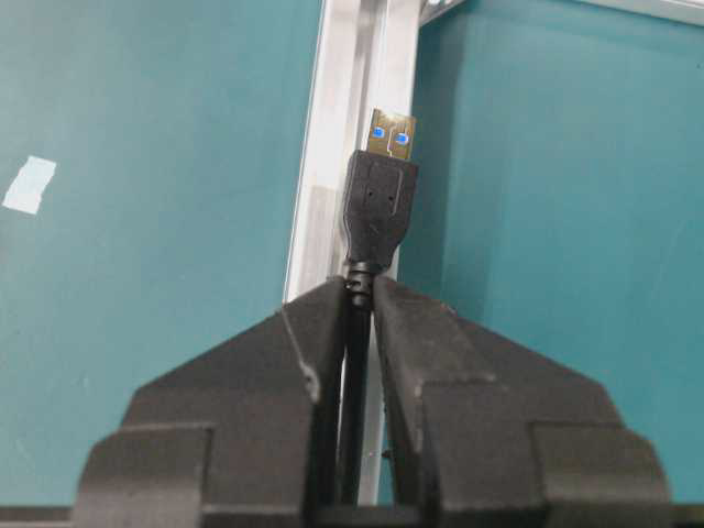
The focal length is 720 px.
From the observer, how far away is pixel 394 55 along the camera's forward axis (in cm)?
21.6

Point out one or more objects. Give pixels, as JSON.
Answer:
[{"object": "wire", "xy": [380, 204]}]

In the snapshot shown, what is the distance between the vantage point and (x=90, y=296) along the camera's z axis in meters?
0.208

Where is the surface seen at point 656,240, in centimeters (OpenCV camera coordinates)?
(10.3, -1.1, 23.8)

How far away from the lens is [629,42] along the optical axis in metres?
0.260

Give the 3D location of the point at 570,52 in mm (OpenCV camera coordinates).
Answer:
(80, -79, 255)

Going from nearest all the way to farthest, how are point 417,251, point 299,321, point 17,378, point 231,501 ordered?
point 231,501, point 299,321, point 17,378, point 417,251

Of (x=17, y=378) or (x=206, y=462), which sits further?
(x=17, y=378)

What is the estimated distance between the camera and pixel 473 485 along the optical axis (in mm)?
69

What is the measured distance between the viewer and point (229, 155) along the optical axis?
226 mm

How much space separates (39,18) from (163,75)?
44 mm

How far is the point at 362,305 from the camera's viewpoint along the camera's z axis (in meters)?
0.158

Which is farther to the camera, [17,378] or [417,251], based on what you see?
[417,251]

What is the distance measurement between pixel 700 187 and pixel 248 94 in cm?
15.7

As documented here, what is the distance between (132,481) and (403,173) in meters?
0.110

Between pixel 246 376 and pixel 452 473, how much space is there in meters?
0.029

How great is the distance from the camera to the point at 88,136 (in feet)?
0.727

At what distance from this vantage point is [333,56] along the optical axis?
21.3cm
